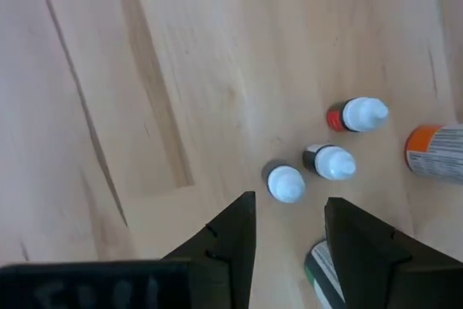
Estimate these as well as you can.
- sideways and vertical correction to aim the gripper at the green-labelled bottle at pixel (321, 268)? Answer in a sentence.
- The gripper is lined up with the green-labelled bottle at pixel (321, 268) once it moves 0.8 inches right and 2.3 inches down.
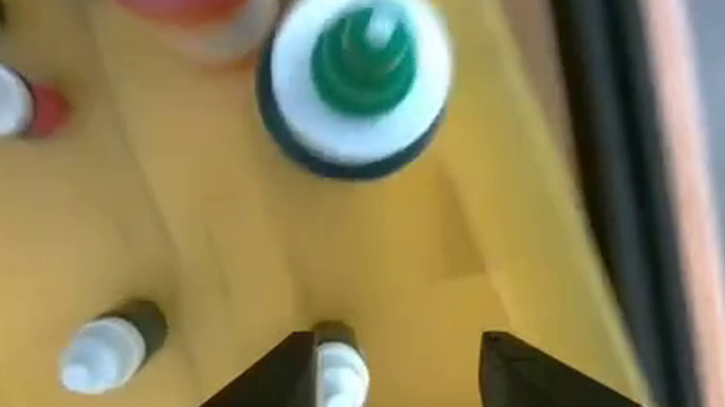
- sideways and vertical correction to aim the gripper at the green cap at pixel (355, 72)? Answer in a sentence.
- The gripper is lined up with the green cap at pixel (355, 72) once it moves 0.4 inches left and 1.9 inches up.
